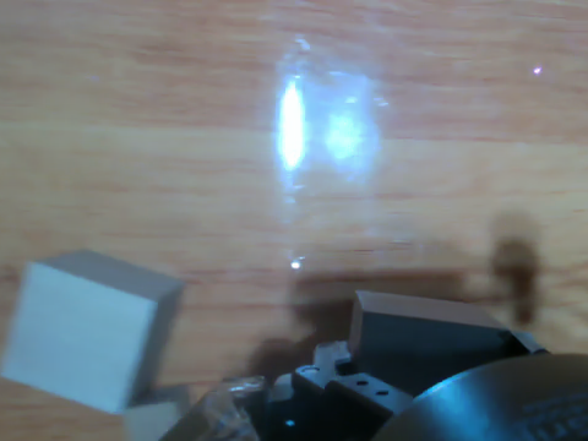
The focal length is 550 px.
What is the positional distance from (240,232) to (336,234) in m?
0.055

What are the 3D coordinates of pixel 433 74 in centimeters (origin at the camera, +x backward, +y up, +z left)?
(-31.4, 8.4, -7.9)

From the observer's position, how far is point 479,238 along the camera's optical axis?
0.316 m

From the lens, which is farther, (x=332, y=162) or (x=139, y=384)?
(x=332, y=162)

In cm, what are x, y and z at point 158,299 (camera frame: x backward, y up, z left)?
(-27.3, -3.8, 6.5)

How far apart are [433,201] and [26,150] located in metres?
0.235

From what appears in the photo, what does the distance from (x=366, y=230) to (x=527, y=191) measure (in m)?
0.095

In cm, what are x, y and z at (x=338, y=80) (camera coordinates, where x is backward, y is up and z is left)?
(-31.7, 8.0, -2.6)

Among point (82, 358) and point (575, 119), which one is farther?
point (575, 119)

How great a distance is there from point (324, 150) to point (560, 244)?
0.483 feet

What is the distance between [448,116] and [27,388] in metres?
0.290

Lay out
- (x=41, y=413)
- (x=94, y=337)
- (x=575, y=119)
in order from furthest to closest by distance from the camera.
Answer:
(x=41, y=413)
(x=575, y=119)
(x=94, y=337)

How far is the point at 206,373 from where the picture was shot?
0.327 metres

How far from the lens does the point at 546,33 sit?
1.017ft

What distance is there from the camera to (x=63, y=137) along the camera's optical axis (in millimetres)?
325

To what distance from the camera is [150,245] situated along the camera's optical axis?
32.6cm

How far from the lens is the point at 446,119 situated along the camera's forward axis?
1.032 feet

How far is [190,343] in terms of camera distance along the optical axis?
327mm

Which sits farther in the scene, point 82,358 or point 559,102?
point 559,102

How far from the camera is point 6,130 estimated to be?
32.7 centimetres

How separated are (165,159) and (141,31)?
0.241 ft

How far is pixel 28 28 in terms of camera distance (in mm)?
324

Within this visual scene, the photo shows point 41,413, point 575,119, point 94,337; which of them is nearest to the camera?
point 94,337
